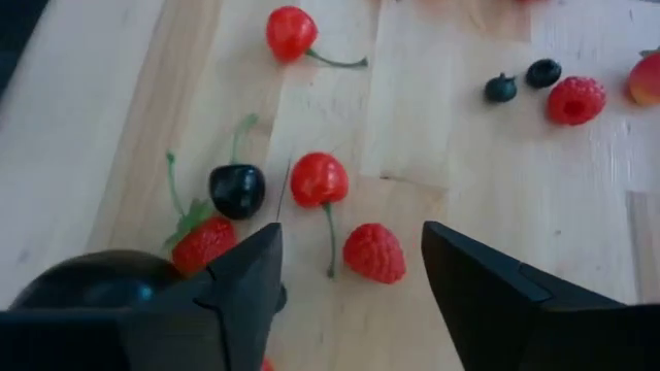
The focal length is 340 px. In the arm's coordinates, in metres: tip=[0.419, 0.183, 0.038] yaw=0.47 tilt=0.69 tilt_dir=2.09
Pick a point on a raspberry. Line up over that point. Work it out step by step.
Raspberry: at (373, 253)
Going straight down, the gripper lands at: (356, 254)
Offset right in the image: about 0.008 m
Offset up in the image: about 0.000 m
Image right, in the arm's axes = (cos(yaw), sin(yaw)) = (cos(0.47), sin(0.47)) = (0.892, 0.453)
Image up, in the arm's axes = (-sin(yaw), cos(yaw)) = (-0.453, 0.892)
Move = offset right * image right + offset up * image up = 0.008 * (0.892, 0.453) + 0.000 * (-0.453, 0.892) = (0.007, 0.004) m
New position = tip + move = (0.419, 0.183) + (0.007, 0.004) = (0.426, 0.187) m
Length of the move = sqrt(0.007^2 + 0.004^2) = 0.008 m
Lined up before moving (within 0.02 m)? 0.008 < 0.02, so yes
